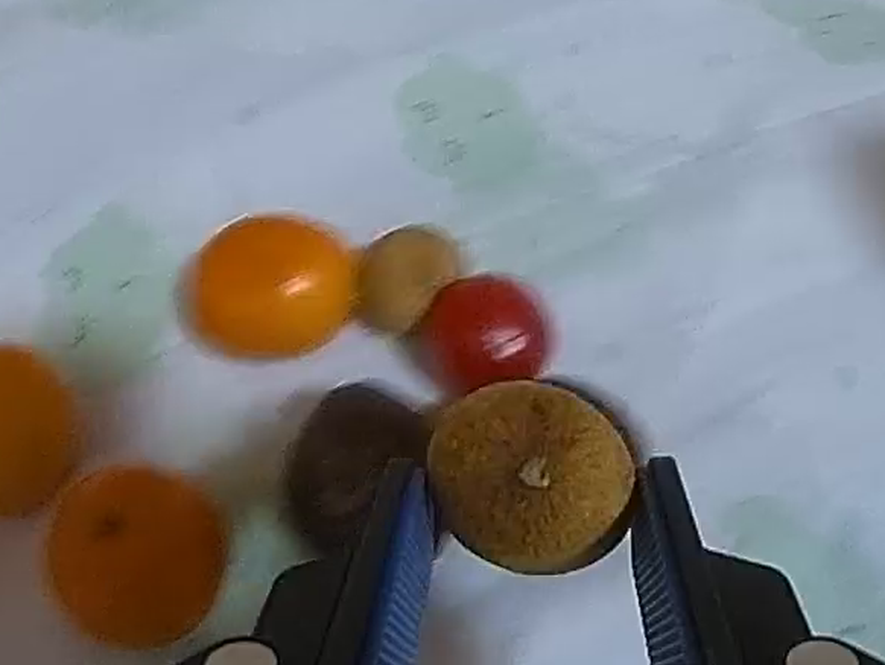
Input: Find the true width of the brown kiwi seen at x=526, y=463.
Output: Best guess: 2.6 cm.
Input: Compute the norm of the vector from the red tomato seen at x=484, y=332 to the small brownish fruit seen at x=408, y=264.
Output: Best guess: 2.9 cm.
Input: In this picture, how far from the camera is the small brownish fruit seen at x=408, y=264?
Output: It's 22.7 cm away.
